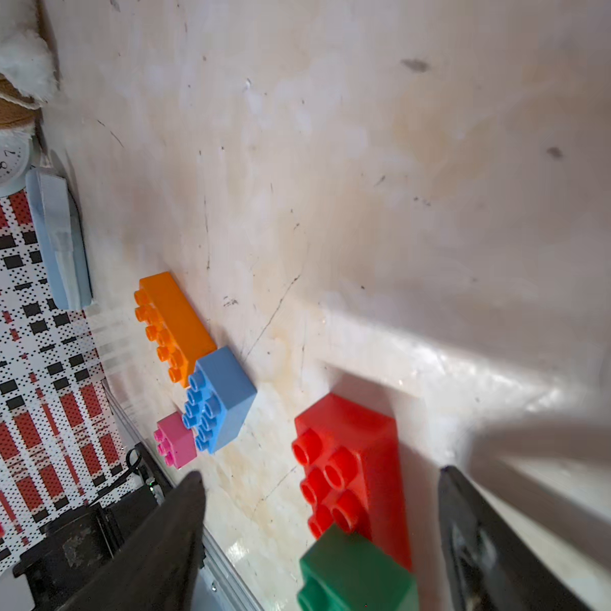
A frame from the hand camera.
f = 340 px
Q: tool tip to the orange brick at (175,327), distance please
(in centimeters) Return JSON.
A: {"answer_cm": 14.3}
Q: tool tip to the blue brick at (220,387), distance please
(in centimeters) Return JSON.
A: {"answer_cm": 9.9}
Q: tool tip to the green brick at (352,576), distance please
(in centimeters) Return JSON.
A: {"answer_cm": 3.0}
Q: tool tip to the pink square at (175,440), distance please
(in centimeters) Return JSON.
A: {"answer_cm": 24.2}
